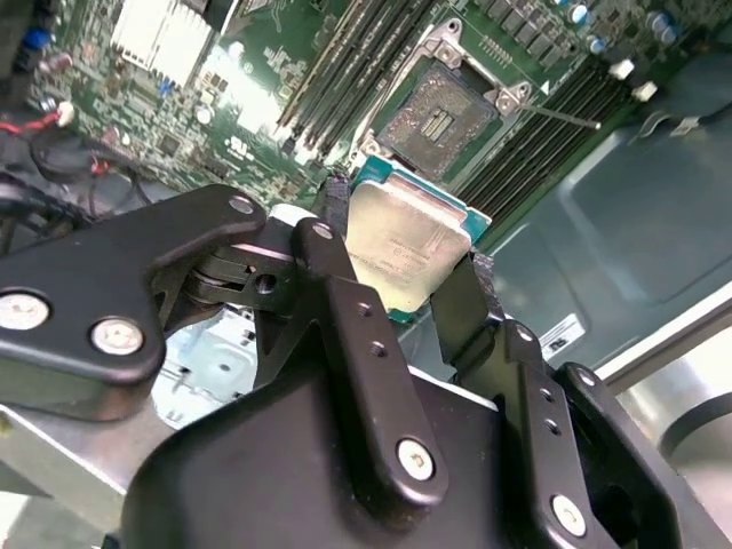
Can you estimate how wide the chip at (443, 114) actually is in cm? Round it. Format: JSON
Answer: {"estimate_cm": 6}
